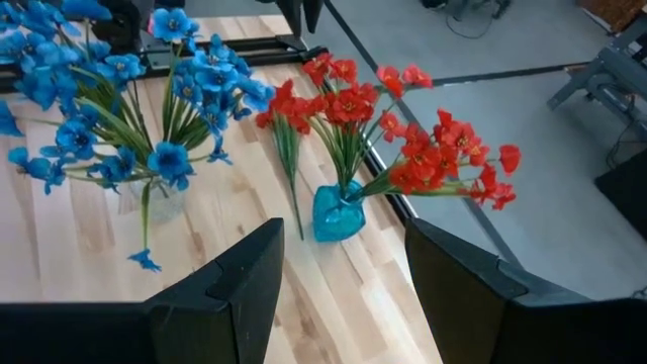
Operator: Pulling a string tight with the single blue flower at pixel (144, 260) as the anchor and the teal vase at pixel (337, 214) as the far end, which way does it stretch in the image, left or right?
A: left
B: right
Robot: B
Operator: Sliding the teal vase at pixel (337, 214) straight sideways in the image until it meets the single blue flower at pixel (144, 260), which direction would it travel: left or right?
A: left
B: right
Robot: A
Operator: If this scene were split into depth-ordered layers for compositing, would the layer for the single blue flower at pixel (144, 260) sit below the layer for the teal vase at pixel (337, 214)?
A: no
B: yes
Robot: A
